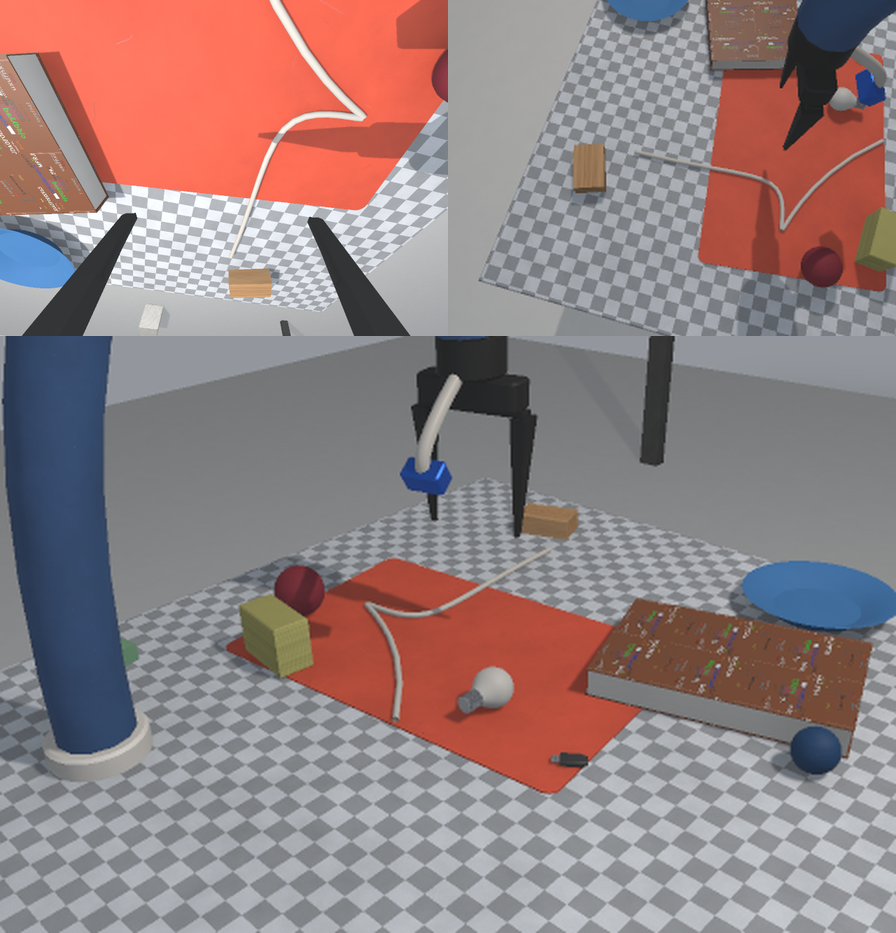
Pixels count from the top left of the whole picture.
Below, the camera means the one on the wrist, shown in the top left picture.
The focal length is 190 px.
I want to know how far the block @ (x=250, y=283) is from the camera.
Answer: 320 mm
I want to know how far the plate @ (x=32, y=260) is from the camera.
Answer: 326 mm
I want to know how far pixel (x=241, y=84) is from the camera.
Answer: 174 mm
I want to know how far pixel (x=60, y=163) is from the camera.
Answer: 188 mm
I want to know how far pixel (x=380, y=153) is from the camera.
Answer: 210 mm
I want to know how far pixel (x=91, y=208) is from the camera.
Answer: 220 mm
